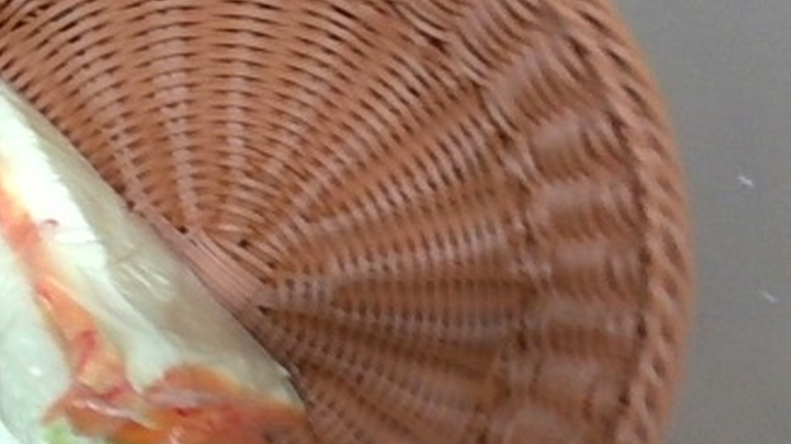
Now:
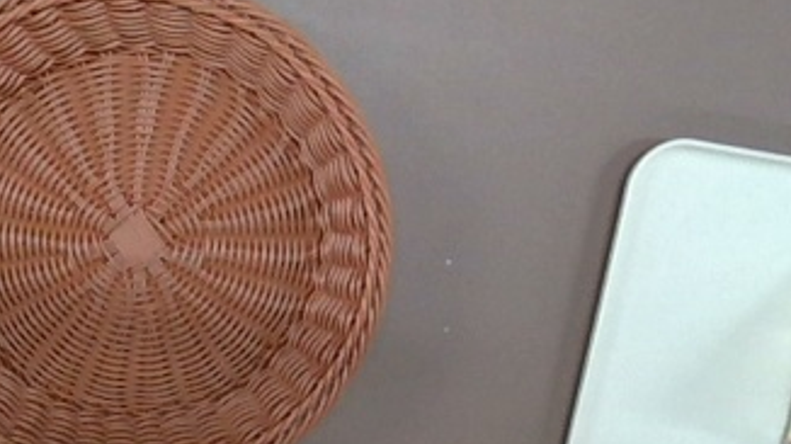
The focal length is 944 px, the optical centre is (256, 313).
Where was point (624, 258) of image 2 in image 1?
out of view
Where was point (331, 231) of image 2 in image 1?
[543, 181]
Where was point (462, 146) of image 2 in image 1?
out of view
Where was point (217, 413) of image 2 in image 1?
out of view
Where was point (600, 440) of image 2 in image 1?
out of view
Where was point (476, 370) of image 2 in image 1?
out of view
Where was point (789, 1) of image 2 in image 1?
out of view
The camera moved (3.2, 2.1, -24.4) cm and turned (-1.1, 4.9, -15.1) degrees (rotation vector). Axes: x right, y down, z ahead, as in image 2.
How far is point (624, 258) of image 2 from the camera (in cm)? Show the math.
Match in image 1: out of view, so can't triangulate
Depth ≈ 58.7 cm
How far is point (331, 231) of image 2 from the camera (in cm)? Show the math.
Match in image 1: (543, 181)
Lens distortion: small
Without the rotation = (543, 181) rotated by (1.1, -4.9, 15.1) degrees = (484, 233)
Parallax in x = 484 - 331 = 153 px
Pixels from centre = 484 - 256 = 228 px
Depth = (focal length × move right - pixels from centre × move ahead) / parallax = (944 × 3.2 - 228 × (-24.4)) / 153 = (3020.8 - (-5563.2)) / 153 = 8584 / 153 = 56.1 cm
